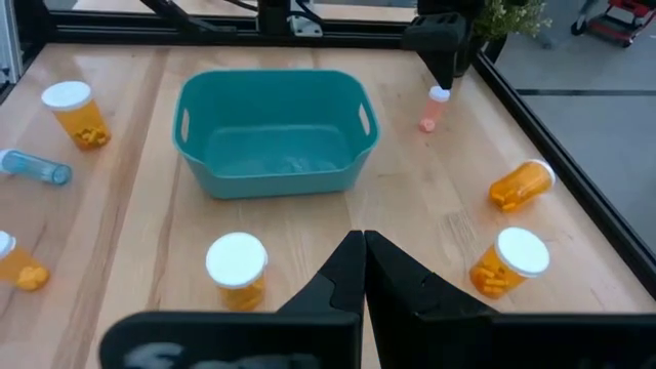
For the pink bottle at 438,95 and the small medicine bottle at 238,257, the object closer to the fingertips of the gripper is the small medicine bottle.
Distance to the camera of the small medicine bottle at 238,257, compared with the teal bin at 277,127: closer.
To reach the pink bottle at 438,95, the teal bin at 277,127 would have to move horizontally in the image, toward the right.
The teal bin at 277,127 is the target; the vertical direction the small medicine bottle at 238,257 needs to travel in the image is up.
